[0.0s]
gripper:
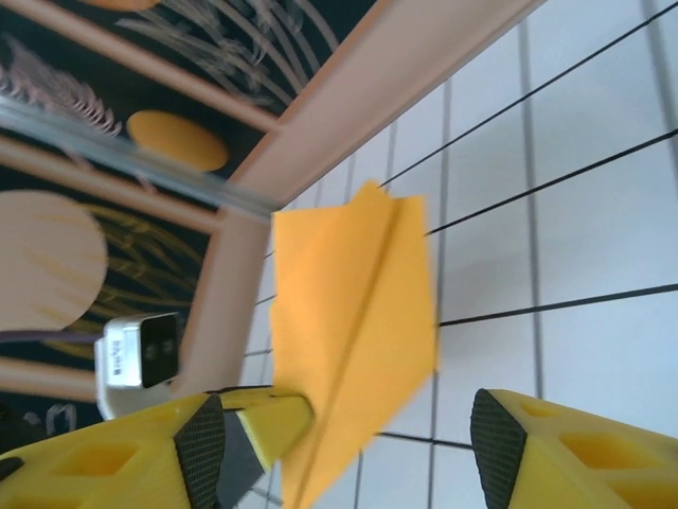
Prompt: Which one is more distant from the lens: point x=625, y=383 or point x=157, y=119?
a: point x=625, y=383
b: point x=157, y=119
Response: b

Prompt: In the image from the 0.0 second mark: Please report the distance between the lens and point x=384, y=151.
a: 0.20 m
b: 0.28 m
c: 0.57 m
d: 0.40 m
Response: c

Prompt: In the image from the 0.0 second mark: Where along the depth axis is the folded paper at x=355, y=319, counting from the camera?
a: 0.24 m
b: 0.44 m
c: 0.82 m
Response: a

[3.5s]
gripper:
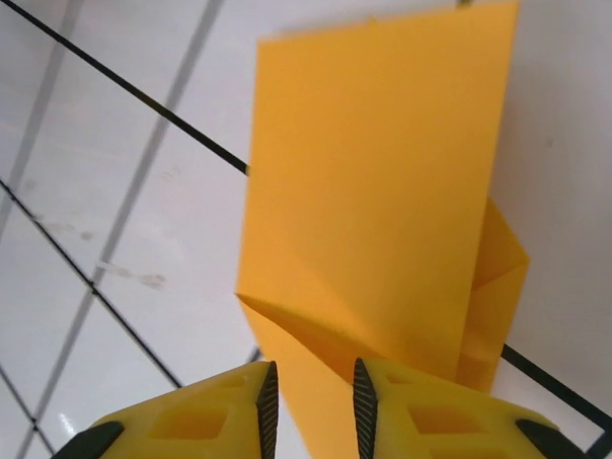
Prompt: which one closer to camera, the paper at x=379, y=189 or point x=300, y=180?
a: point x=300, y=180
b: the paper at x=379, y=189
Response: b

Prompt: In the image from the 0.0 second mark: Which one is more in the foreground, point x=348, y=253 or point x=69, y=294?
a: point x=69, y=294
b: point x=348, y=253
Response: b

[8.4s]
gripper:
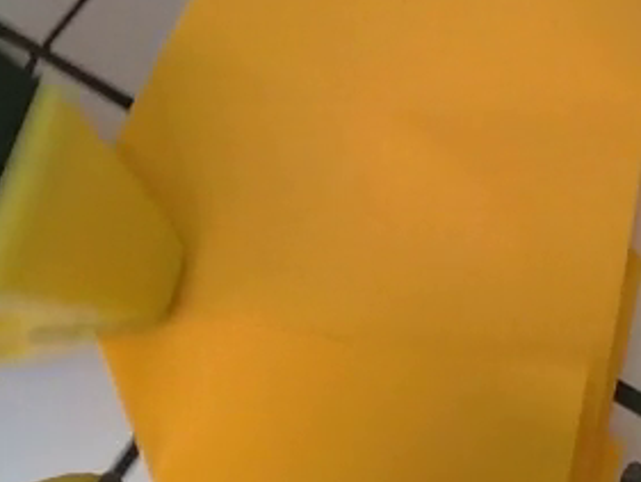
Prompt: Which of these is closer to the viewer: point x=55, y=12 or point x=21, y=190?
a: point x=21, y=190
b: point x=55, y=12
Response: a

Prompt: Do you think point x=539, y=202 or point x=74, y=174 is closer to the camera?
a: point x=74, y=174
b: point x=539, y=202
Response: a

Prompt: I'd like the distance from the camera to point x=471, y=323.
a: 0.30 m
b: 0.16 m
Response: b

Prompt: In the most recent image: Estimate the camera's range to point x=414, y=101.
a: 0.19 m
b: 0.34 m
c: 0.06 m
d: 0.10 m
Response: a

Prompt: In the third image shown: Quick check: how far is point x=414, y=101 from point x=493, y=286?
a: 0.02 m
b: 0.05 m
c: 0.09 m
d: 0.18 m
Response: b

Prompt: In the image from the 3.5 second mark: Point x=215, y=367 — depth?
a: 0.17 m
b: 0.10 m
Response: a

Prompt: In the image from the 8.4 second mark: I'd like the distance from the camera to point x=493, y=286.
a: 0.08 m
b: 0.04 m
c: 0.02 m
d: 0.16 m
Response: d

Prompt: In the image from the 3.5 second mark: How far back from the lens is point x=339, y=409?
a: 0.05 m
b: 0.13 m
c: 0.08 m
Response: b

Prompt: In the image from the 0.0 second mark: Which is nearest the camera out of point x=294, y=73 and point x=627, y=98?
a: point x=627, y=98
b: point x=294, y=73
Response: a

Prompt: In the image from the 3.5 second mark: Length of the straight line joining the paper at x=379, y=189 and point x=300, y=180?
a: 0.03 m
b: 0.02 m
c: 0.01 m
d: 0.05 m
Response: a

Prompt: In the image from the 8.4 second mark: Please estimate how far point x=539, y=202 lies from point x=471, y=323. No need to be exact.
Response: 0.03 m

